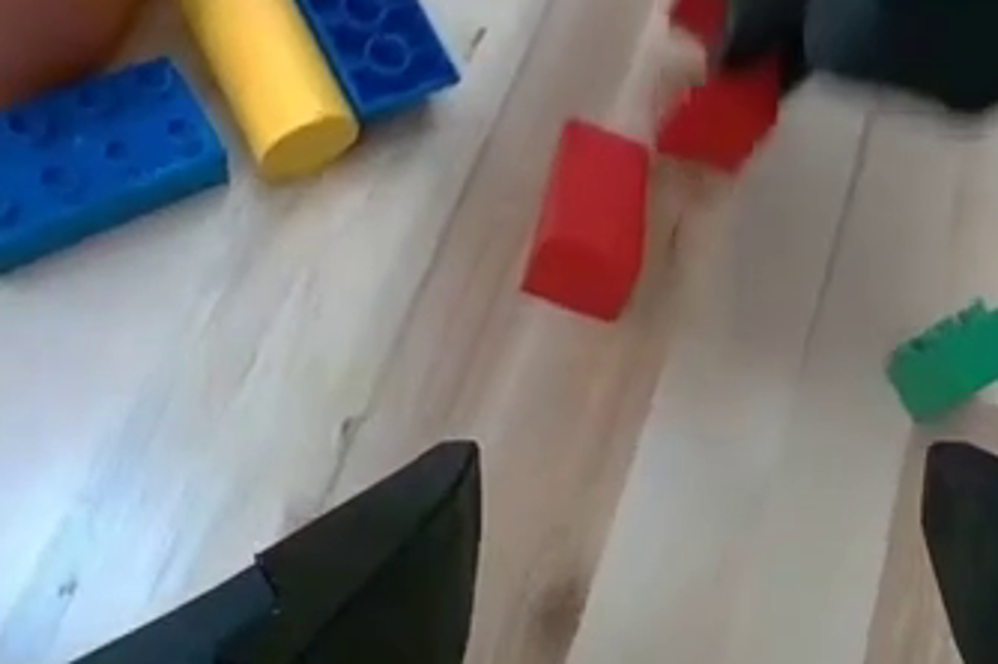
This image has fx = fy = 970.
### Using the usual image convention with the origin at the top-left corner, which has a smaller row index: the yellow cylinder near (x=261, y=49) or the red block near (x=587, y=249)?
The yellow cylinder.

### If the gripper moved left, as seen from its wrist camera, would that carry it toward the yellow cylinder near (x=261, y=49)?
Yes.

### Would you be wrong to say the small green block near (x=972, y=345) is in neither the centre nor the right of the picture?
Yes.

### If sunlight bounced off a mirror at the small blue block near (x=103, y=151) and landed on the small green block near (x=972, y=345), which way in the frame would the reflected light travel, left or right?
Right.

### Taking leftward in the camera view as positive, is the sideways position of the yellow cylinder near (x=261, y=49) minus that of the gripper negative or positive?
Positive.

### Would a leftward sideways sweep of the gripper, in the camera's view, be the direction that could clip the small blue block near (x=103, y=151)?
Yes.

